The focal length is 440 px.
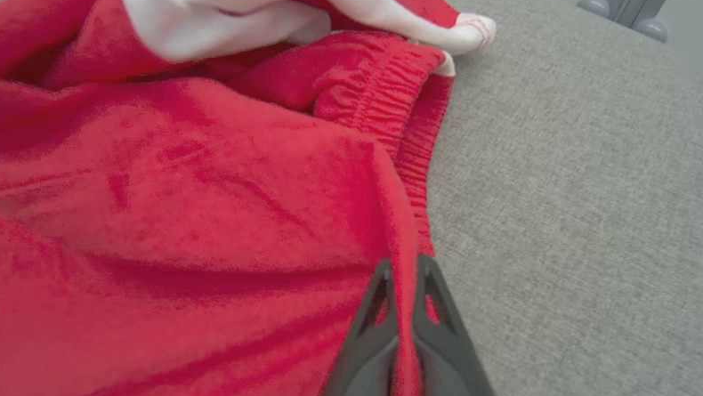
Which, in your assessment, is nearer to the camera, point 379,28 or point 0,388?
point 0,388

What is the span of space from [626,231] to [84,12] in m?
0.179

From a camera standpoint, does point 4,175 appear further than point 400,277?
Yes

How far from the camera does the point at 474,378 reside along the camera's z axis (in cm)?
6.5

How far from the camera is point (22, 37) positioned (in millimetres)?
123

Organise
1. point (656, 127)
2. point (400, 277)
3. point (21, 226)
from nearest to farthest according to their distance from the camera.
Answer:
1. point (400, 277)
2. point (21, 226)
3. point (656, 127)

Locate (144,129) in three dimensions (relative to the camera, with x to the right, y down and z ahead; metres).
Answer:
(-0.056, -0.018, 0.126)

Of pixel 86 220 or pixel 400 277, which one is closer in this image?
pixel 400 277

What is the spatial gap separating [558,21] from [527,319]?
0.583 ft

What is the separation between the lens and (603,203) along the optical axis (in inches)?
6.03

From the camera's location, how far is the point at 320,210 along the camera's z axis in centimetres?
11.5

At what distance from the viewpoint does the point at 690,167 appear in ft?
0.548

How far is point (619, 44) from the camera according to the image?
22.4cm

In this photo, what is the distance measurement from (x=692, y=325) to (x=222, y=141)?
0.152 metres

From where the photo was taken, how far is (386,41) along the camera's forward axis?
5.80 inches

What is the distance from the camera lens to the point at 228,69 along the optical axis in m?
0.150

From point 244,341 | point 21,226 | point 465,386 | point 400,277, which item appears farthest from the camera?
point 21,226

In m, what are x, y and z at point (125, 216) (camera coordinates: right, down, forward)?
(-0.058, 0.005, 0.118)

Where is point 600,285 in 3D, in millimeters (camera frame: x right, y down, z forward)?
(81, 28, 134)

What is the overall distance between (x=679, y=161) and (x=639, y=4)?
40.5 cm

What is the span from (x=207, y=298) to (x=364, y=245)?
45mm

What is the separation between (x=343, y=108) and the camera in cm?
13.6

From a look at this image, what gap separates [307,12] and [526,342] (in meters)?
0.120
